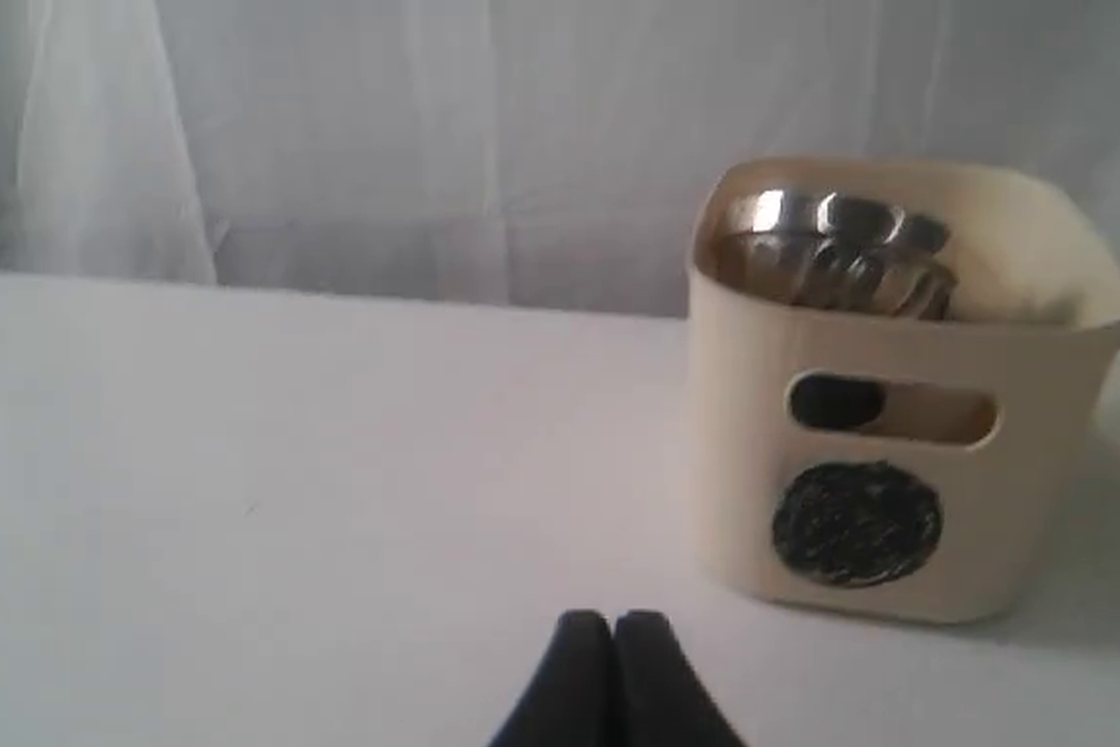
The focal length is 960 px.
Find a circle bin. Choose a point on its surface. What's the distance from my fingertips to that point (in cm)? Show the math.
Where the fingertips would meet: at (610, 680), depth ~ 12.0 cm
Circle bin: at (894, 469), depth ~ 37.7 cm
Forward = object depth - fingertip depth = 37.7 - 12.0 = 25.7 cm
Right of the fingertips ~ 11.5 cm
Down from the fingertips ~ -1.5 cm
Total distance = sqrt(forward**2 + right**2 + down**2) = sqrt(25.7**2 + 11.5**2 + (-1.5)**2) = 28.2 cm
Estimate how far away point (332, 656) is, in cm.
39.7
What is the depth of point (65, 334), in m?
0.686
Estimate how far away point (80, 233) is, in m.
0.812
